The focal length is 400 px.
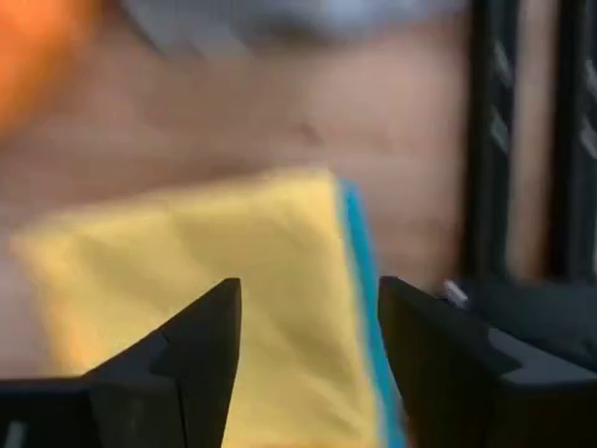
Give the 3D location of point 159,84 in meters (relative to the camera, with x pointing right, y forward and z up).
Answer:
(-0.073, 0.208, 0.074)

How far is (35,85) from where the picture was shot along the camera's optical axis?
191 mm

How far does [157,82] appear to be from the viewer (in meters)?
0.208

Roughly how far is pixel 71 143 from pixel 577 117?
273 millimetres

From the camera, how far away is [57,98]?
0.652 feet

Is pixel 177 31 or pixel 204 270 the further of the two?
pixel 177 31

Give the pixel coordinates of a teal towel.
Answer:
(360, 269)

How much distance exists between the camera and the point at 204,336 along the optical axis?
0.231 ft

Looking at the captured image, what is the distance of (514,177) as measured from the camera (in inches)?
8.85

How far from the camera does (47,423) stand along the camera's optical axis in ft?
0.112

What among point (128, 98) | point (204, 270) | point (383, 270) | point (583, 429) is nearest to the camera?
point (583, 429)

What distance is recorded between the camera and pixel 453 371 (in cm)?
7.1

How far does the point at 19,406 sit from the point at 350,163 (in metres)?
0.205

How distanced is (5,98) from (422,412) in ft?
0.706

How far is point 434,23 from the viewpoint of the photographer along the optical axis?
0.762 ft

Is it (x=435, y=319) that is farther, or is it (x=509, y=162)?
(x=509, y=162)

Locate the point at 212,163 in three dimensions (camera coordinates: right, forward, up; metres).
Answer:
(-0.046, 0.213, 0.032)

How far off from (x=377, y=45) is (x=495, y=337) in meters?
0.196
